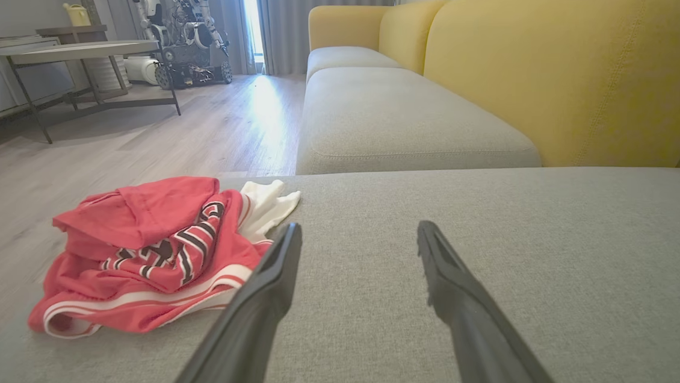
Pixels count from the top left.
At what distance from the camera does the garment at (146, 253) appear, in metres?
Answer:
0.249 m
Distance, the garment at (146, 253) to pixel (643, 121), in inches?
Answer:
34.4 in
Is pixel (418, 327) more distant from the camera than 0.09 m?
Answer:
yes
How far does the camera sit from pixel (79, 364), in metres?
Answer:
0.205 m
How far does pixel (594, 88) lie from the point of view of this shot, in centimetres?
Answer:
56.3 cm
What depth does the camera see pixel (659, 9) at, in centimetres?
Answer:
47.5 cm
